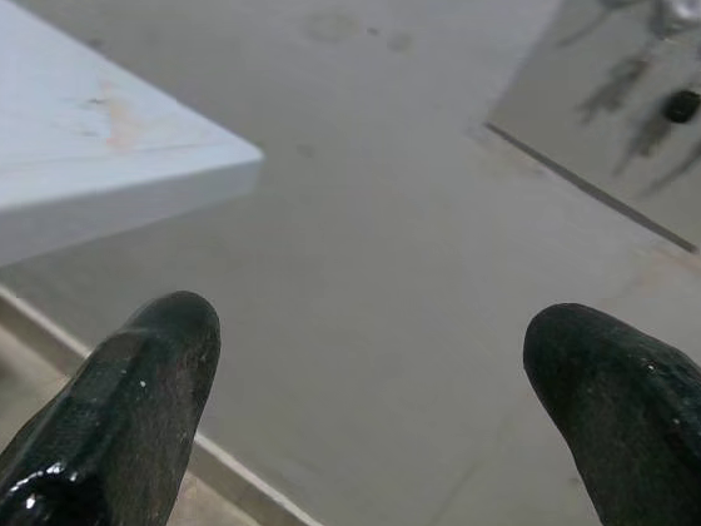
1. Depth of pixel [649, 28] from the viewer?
About 0.558 metres.
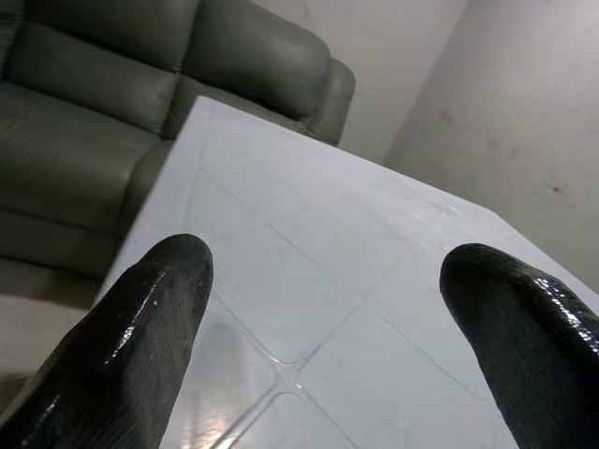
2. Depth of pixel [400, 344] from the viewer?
About 0.266 metres.
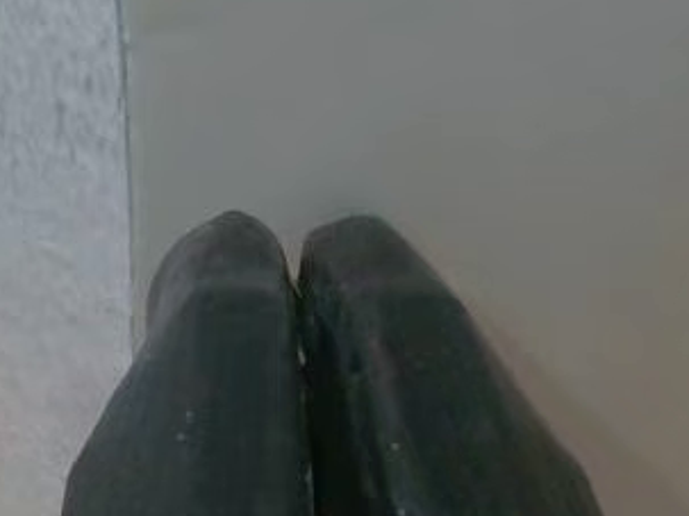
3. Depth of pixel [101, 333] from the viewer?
About 0.145 metres.
